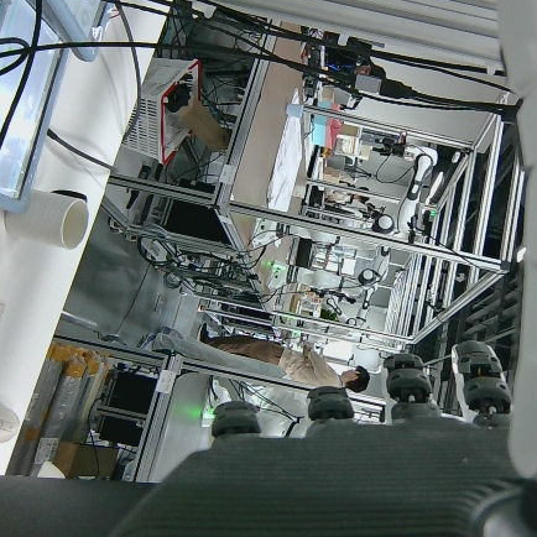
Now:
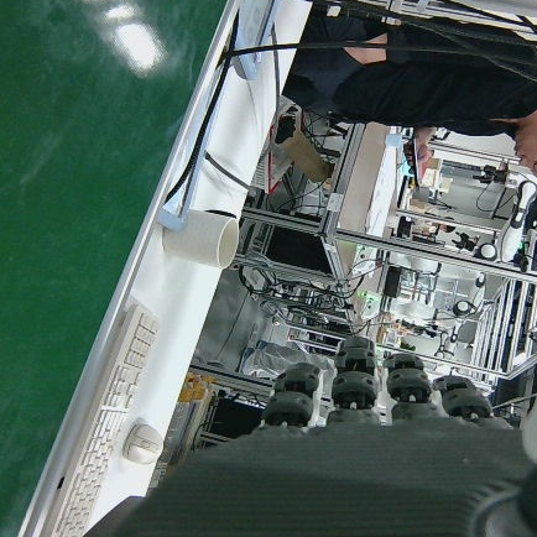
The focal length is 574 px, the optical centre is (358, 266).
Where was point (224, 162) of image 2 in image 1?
[77, 140]
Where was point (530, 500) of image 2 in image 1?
on the gripper
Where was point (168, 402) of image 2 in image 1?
[25, 382]
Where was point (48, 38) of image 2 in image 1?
out of view
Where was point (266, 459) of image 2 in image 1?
on the gripper
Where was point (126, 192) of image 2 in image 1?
out of view
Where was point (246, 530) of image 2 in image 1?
on the gripper
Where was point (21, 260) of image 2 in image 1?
out of view
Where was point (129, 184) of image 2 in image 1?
out of view
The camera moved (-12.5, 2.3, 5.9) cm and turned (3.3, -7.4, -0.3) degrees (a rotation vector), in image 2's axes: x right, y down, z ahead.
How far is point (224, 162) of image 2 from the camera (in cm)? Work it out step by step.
Same point in image 1: (77, 140)
Lens distortion: small
Without the rotation = (77, 140) rotated by (-3.3, 7.4, 0.3) degrees = (167, 179)
Disparity in x = 167 − 224 = -57 px
Pixels from centre = 167 − 358 = -191 px
Depth = (focal length × move right − pixels from centre × move ahead) / disparity = (574 × (-12.5) − (-191) × 5.9) / (-57) = (-7175 − (-1126.9)) / (-57) = -6048.1 / (-57) = 106.1 cm
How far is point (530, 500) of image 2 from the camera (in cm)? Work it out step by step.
Same point in image 1: it moves with the camera, so can't triangulate
Depth by eye ≈ 10.0 cm
